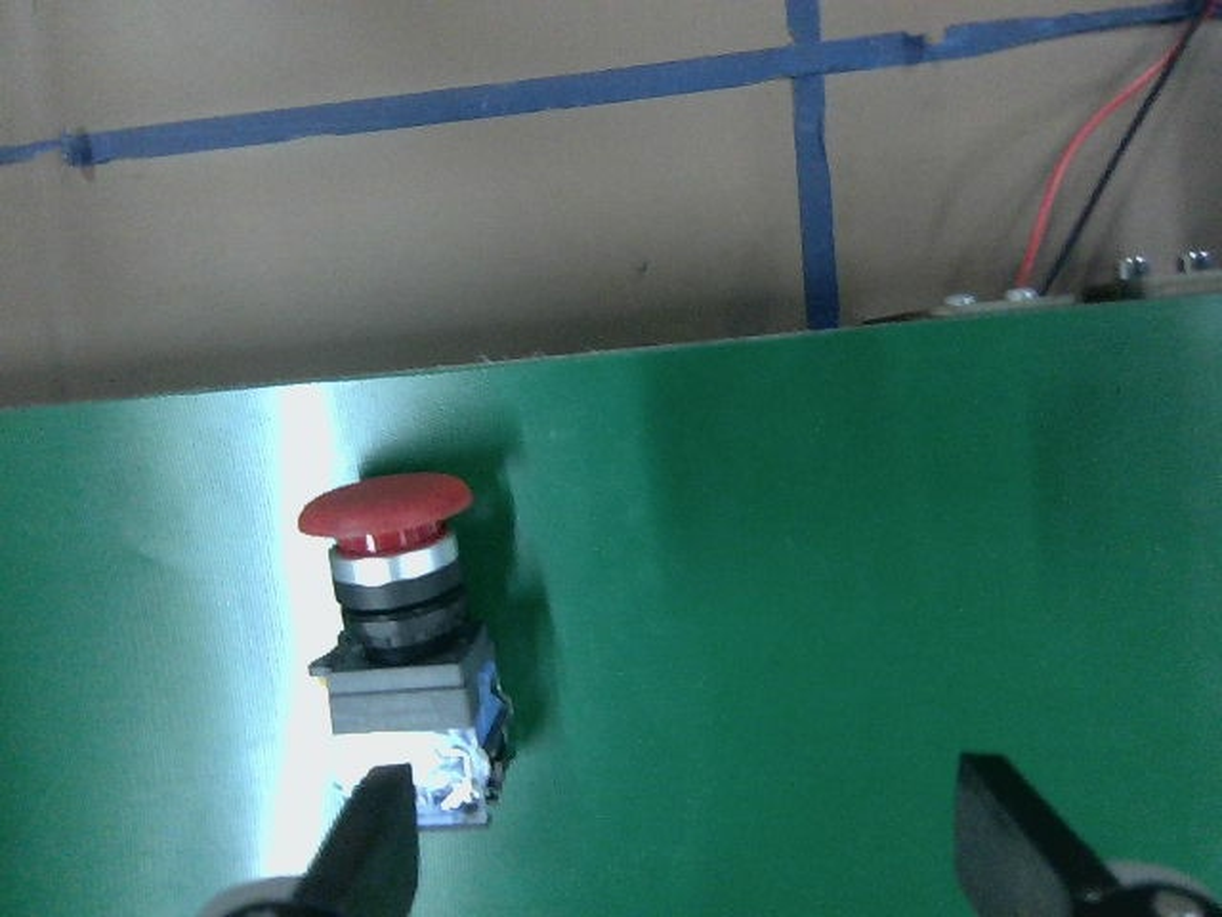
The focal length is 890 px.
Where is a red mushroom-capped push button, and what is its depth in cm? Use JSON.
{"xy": [392, 514], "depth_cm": 20.0}
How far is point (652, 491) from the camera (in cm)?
22.1
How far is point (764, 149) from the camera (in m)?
0.28
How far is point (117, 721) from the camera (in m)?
0.24
